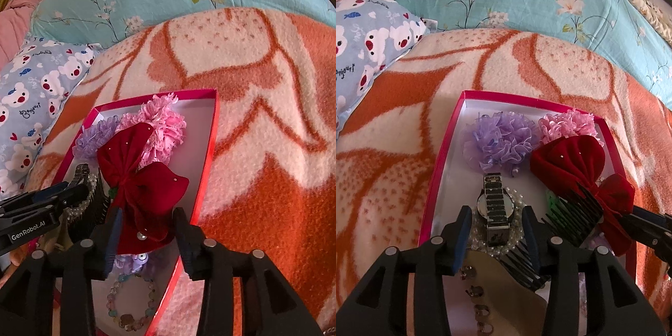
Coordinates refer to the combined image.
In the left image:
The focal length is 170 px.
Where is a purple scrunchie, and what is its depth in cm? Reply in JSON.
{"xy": [93, 139], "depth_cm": 22.3}
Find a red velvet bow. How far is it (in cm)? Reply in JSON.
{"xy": [147, 193], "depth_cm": 12.8}
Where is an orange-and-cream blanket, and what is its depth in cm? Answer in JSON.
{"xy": [279, 144], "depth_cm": 13.6}
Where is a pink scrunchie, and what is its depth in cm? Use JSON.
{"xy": [163, 133], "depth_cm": 16.3}
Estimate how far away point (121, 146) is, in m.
0.173
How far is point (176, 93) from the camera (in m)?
0.191
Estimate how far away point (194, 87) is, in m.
0.216
